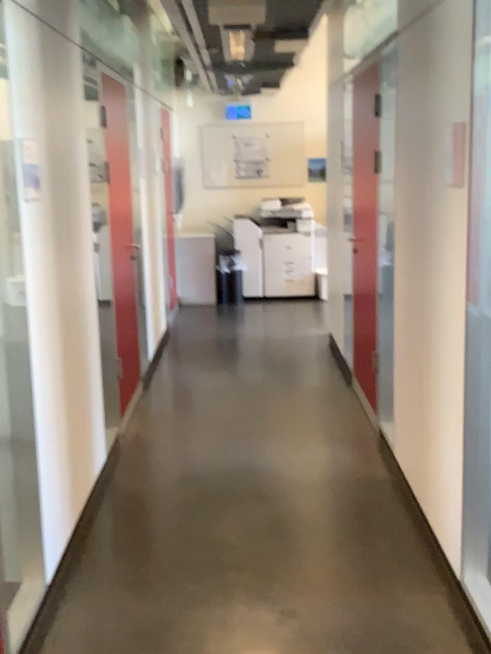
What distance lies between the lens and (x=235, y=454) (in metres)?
4.44

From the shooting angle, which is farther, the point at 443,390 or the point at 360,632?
the point at 443,390

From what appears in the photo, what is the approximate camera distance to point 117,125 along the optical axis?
3927 mm

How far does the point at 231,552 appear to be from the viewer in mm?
3350

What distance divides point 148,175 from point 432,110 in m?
1.59

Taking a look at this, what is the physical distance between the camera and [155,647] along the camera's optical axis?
8.82 ft

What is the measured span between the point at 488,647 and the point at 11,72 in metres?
2.38

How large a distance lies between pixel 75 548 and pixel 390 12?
10.0 feet

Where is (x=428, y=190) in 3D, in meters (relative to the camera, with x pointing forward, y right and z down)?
(3.62, 0.82, -0.62)

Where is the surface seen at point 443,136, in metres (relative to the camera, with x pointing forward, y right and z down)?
(3.29, 0.81, -0.78)

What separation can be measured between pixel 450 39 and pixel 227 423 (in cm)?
271

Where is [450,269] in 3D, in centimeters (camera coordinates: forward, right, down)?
(340, 87, -24)

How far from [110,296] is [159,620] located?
1.59 meters

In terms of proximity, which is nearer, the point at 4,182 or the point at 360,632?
the point at 4,182

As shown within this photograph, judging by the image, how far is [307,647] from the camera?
8.82ft

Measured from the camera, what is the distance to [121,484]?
4.02 metres

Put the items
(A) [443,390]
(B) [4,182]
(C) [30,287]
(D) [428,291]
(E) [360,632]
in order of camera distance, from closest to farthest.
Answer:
1. (B) [4,182]
2. (C) [30,287]
3. (E) [360,632]
4. (A) [443,390]
5. (D) [428,291]

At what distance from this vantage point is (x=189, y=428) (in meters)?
4.85

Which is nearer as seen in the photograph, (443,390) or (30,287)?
(30,287)

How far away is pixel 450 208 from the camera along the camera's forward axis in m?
3.38

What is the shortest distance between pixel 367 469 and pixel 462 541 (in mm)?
1289

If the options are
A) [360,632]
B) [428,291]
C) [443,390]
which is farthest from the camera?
[428,291]

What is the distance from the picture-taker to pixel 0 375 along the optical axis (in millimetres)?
2220
